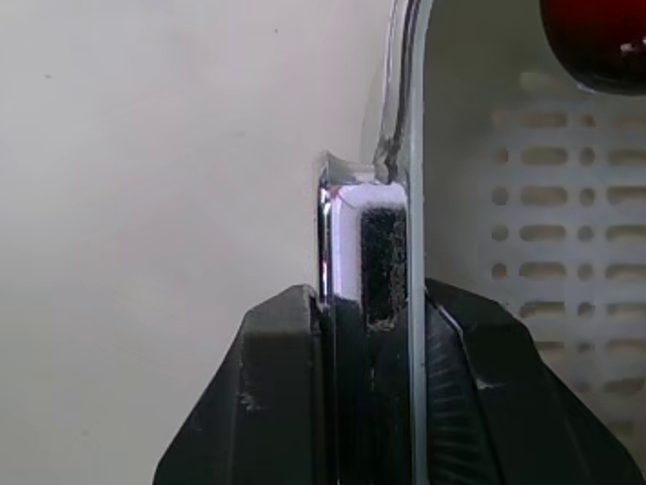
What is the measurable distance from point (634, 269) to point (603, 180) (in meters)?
0.018

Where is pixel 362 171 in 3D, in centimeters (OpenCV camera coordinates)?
(0.5, -0.8, 8.4)

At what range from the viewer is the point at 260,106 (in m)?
0.153

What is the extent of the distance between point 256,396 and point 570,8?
0.255ft

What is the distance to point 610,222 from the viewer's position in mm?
137

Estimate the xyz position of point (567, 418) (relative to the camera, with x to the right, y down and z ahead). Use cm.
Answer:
(2.3, 1.7, 6.7)

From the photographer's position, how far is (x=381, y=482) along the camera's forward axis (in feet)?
0.270

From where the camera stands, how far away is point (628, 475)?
2.48 inches

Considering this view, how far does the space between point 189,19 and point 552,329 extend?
0.099 meters

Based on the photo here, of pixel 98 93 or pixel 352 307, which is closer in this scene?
pixel 352 307

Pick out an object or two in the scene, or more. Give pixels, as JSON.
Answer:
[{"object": "clear handle", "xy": [369, 247]}]

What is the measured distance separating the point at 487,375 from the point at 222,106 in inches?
3.91

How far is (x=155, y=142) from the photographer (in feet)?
0.502

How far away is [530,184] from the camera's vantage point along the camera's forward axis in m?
0.137

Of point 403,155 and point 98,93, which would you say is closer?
point 403,155

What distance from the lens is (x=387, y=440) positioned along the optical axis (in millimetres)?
82

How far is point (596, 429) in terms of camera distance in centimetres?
6.6

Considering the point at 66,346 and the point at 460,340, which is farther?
the point at 66,346
